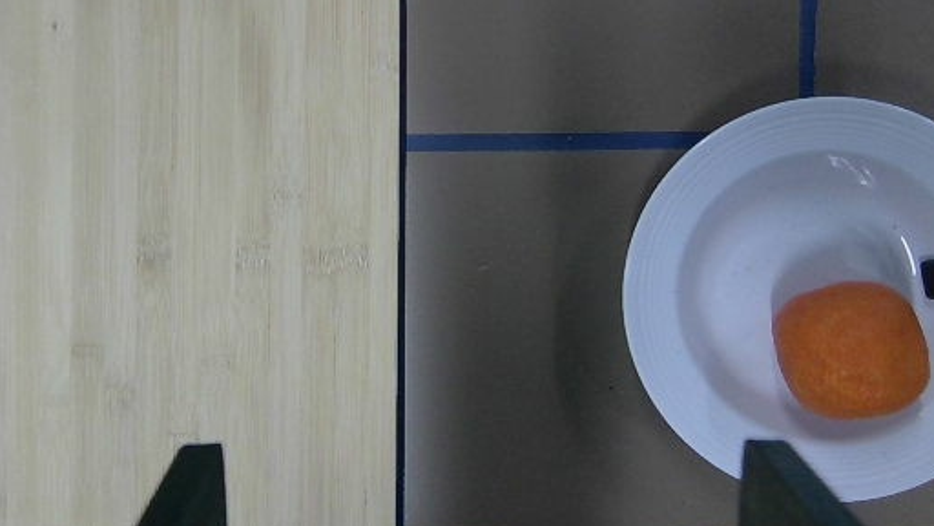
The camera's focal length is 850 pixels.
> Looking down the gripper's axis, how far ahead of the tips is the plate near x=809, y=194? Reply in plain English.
The remaining forward travel before the fingers are even with the plate near x=809, y=194 is 333 mm.
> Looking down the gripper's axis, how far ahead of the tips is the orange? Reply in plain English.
The remaining forward travel before the fingers are even with the orange is 290 mm.
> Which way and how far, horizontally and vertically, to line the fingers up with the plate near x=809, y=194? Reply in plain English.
In the plane normal to the approach direction, the tool must move to align with the plate near x=809, y=194 by 216 mm to the right and 0 mm up.
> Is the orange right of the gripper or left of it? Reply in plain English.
The orange is positioned to the gripper's right.
